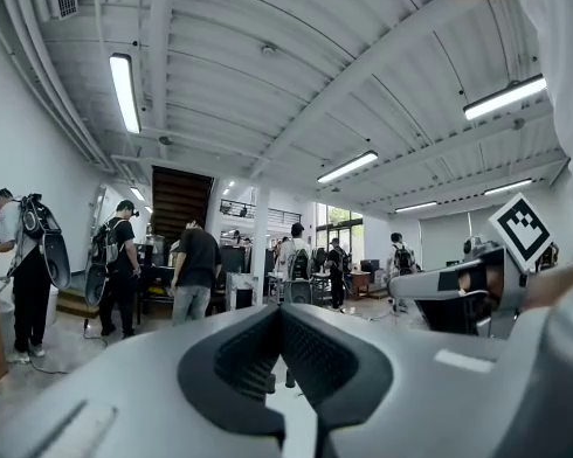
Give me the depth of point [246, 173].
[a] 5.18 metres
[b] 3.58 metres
b
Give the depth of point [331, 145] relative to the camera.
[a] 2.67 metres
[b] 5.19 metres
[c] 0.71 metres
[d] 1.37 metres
a
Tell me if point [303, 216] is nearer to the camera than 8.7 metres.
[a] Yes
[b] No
a
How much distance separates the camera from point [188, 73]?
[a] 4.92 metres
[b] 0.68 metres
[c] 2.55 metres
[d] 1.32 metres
d
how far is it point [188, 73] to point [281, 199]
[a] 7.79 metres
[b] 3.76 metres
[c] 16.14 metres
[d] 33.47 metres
b
